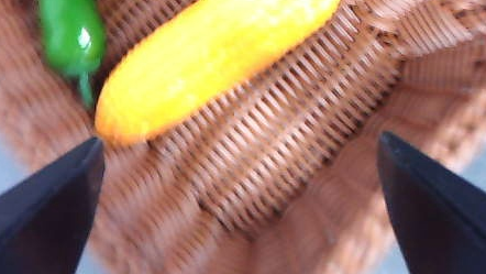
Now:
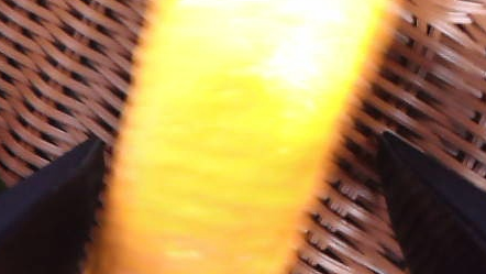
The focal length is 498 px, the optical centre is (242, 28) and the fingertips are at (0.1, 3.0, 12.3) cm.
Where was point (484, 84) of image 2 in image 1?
[355, 35]
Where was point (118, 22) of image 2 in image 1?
out of view
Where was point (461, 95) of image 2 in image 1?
[344, 38]
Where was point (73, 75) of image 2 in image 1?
out of view
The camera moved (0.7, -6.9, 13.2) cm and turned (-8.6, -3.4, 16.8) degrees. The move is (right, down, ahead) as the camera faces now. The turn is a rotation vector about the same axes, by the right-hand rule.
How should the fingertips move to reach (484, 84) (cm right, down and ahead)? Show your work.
Same point in image 1: (355, 35)
Lens distortion: small
Without the rotation = (355, 35) rotated by (8.6, 3.4, -16.8) degrees = (374, -78)
Parallax in y = -78 - 84 = -162 px
Pixels from centre = -78 - 28 = -106 px
Depth = (focal length * move down - pixels from centre * move ahead) / parallax = (498 * (-6.9) - (-106) * 13.2) / (-162) = (-3436.2 - (-1399.2)) / (-162) = -2037 / (-162) = 12.6 cm
Right of the camera = (x - centre x) * depth / focal length = (484 - 242) * 12.6 / 498 = 6.1 cm
Down from the camera = (y - centre y) * depth / focal length = (84 - 28) * 12.6 / 498 = 1.4 cm
From the fingertips = (right, down, depth) - fingertips = (6.1, 1.4, 12.6) - (0.1, 3.0, 12.3) = (6.0, -1.6, 0.3) cm
Would the fingertips close on that exact spot? no
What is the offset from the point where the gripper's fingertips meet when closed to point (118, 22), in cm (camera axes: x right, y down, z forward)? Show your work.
Same point in image 1: out of view, so can't triangulate
Depth ~ 14.9 cm
Right of the camera = (x - centre x) * depth / focal length = (118 - 242) * 14.9 / 498 = -3.7 cm
Down from the camera = (y - centre y) * depth / focal length = (22 - 28) * 14.9 / 498 = -0.2 cm
From the fingertips = (right, down, depth) - fingertips = (-3.7, -0.2, 14.9) - (0.1, 3.0, 12.3) = (-3.8, -3.2, 2.6) cm
Would the fingertips close on that exact spot? no
